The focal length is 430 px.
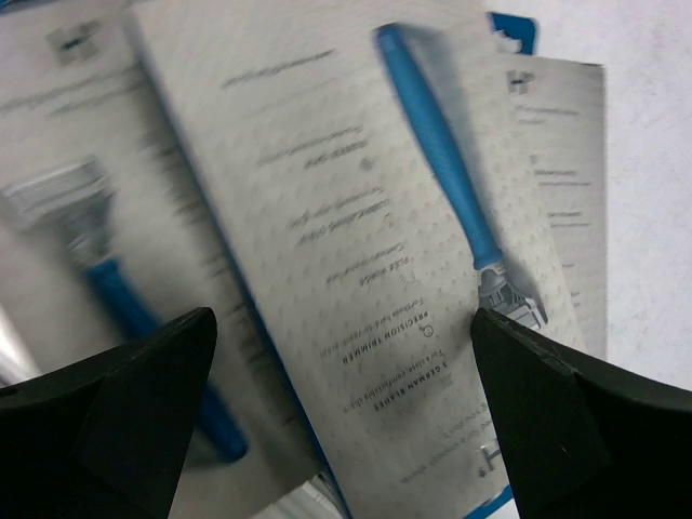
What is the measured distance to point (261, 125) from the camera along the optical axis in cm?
12.7

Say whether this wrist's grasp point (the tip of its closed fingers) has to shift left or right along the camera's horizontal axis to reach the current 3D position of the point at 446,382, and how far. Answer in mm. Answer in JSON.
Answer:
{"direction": "right", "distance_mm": 38}

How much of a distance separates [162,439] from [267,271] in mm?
53

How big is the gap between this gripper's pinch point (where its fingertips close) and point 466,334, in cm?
4.7

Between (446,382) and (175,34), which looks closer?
(175,34)

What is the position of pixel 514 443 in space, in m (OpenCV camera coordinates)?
(0.045, 0.049, 0.111)

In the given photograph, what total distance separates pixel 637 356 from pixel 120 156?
311mm

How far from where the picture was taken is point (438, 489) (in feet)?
0.482

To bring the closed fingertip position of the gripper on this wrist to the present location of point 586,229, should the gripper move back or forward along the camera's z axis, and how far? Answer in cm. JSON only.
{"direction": "forward", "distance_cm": 5.9}

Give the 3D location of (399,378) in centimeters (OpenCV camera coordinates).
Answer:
(1.9, 4.0, 14.2)

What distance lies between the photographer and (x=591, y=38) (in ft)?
0.819

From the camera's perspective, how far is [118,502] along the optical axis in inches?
3.45

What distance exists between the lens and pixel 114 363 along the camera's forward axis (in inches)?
3.67

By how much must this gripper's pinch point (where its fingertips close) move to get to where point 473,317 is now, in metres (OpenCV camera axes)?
(0.049, 0.002, 0.001)

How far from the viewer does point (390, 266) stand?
5.53 inches

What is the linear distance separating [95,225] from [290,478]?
0.108m

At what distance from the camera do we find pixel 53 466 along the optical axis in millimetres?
69

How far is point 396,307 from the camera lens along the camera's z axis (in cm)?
14.1

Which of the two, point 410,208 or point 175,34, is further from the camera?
point 410,208

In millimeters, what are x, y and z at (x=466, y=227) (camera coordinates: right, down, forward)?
(43, -11, 148)

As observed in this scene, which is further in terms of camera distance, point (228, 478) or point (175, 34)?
point (228, 478)

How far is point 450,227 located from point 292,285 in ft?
0.190

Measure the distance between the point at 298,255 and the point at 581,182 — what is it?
15.3cm

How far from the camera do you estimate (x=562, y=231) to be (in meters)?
0.202

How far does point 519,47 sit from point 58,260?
0.217m
